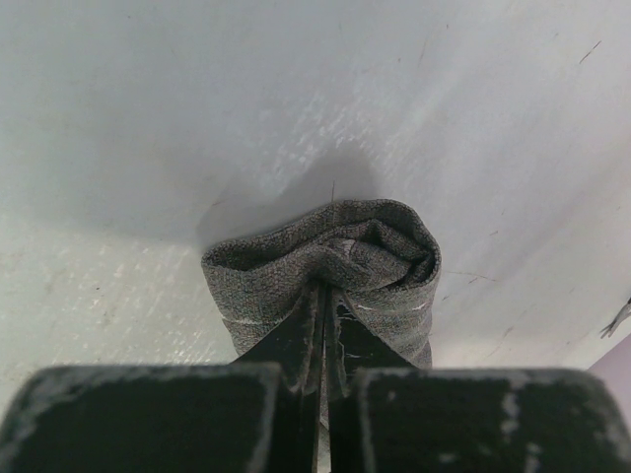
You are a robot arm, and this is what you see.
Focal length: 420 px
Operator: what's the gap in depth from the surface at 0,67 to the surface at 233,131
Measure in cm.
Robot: 2.9 cm
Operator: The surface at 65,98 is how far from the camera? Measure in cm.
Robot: 8.3 cm
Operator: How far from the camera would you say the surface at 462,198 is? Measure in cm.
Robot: 17.5 cm
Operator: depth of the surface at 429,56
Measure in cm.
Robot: 11.7 cm
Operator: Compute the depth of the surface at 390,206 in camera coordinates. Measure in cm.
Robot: 14.5 cm
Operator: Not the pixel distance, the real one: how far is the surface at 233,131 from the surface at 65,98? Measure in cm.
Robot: 3.6 cm
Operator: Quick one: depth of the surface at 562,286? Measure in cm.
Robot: 33.3 cm
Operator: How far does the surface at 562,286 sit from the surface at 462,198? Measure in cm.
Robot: 21.7 cm
